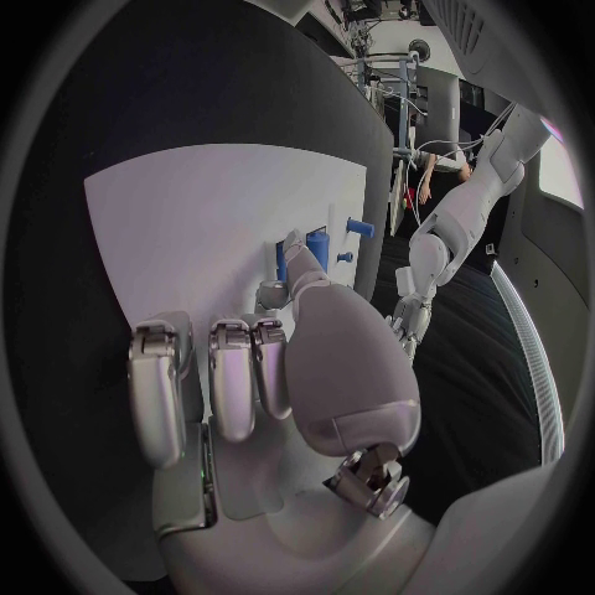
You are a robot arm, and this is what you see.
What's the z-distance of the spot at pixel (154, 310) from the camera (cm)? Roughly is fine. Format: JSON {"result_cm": 8}
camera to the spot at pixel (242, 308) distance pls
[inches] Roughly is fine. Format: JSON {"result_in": 5}
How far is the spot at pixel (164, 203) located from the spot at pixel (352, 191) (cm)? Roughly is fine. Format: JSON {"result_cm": 27}
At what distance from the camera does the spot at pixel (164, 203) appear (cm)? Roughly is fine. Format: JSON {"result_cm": 7}
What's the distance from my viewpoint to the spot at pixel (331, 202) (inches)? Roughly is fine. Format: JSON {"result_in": 8}
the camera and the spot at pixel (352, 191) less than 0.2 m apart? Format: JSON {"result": false}
